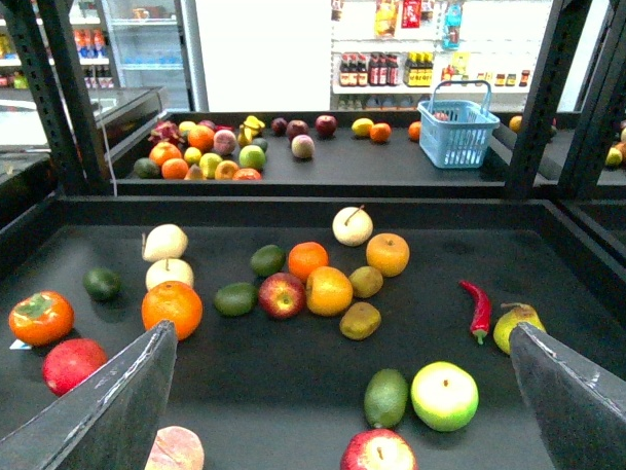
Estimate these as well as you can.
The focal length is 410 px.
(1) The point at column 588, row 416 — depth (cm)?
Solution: Estimated at 7.6 cm.
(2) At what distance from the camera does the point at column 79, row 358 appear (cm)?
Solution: The camera is 55.8 cm from the point at column 79, row 358.
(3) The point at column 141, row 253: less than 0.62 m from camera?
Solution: no
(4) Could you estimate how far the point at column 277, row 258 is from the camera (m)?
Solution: It's about 0.832 m away.
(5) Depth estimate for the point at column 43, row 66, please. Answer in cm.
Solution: Approximately 83.5 cm.
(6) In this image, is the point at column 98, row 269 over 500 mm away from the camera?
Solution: yes
